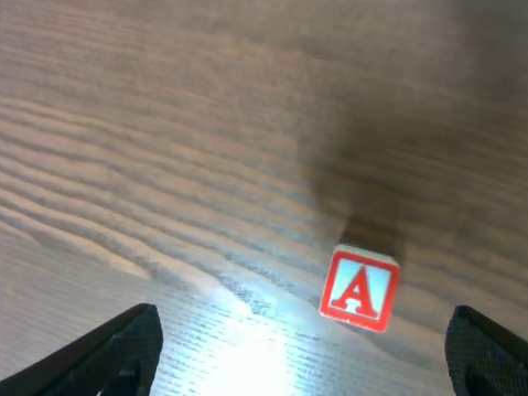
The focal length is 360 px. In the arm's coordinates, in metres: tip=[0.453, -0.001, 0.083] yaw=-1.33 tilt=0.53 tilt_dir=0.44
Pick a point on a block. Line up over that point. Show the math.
Block: at (361, 290)
Where the gripper would land: (320, 273)
Gap right in the picture ≈ 0.019 m
Gap up in the picture ≈ -0.003 m
Picture right, in the arm's axes = (cos(yaw), sin(yaw)) = (cos(-1.33), sin(-1.33)) = (0.238, -0.971)
Picture up, in the arm's axes = (-sin(yaw), cos(yaw)) = (0.971, 0.238)
Move = gap right × picture right + gap up × picture up = 0.019 × (0.238, -0.971) + (-0.003) × (0.971, 0.238) = (0.002, -0.019) m
New position = tip + move = (0.453, -0.001) + (0.002, -0.019) = (0.455, -0.020) m
Distance to move = √(0.002² + (-0.019)²) = 0.019 m
Lined up before the move (within 0.02 m)? 0.019 < 0.02, so yes
